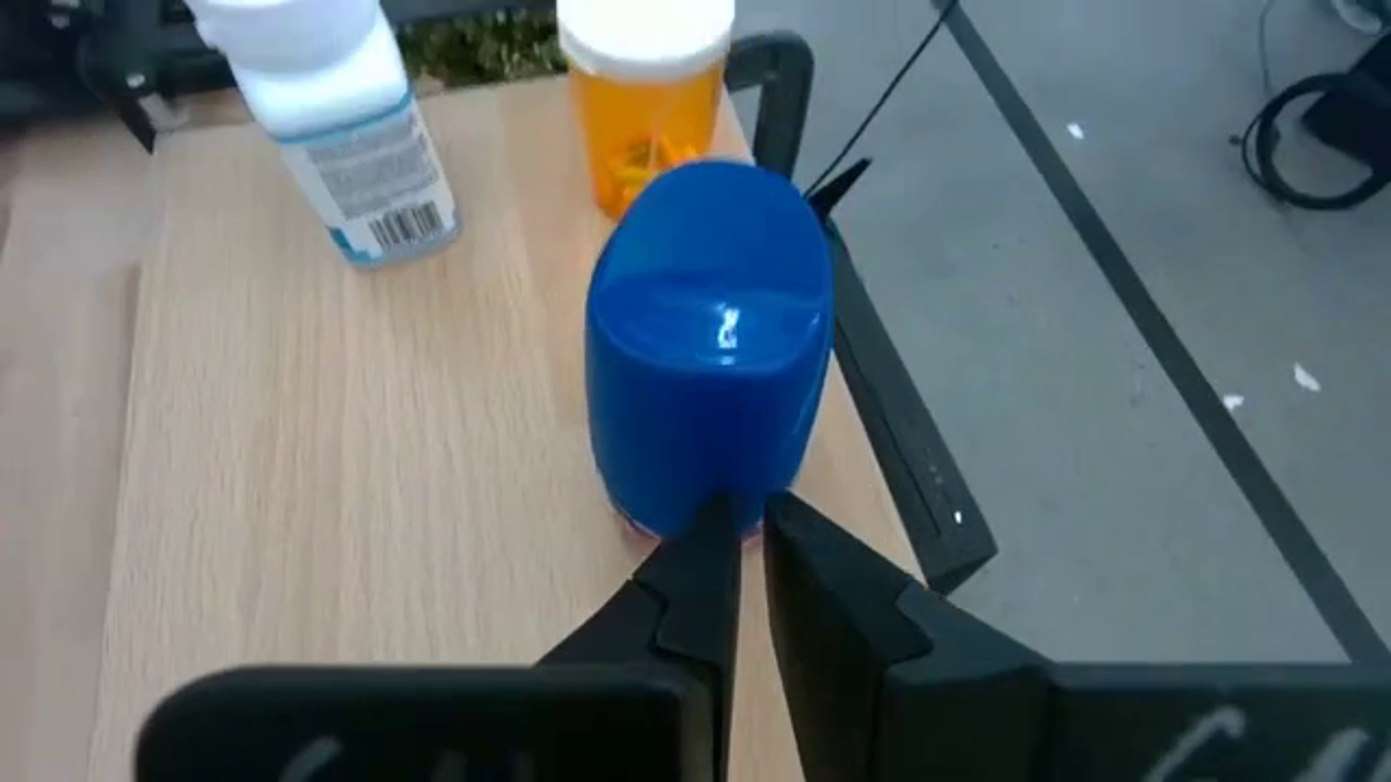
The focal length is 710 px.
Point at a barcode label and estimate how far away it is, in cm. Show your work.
Pixel: (407, 224)
Edges: (374, 236), (437, 218)
Size in the image = sqrt((437 - 374)^2 + (236 - 218)^2) = 66 px
Actual size: about 1.8 cm
Depth = focal length * actual size / size in the image = 710 * 1.8 / 66 = 19.4 cm
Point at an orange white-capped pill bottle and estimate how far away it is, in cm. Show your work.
Pixel: (644, 87)
Edges: (577, 109), (716, 109)
Size in the image = 716 - 577 = 139 px
Actual size: about 3.8 cm
Depth = focal length * actual size / size in the image = 710 * 3.8 / 139 = 19.4 cm
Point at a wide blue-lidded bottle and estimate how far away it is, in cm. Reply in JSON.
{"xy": [709, 326], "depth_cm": 10.3}
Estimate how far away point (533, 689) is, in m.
0.035
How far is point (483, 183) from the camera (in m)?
0.237
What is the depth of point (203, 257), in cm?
21.9
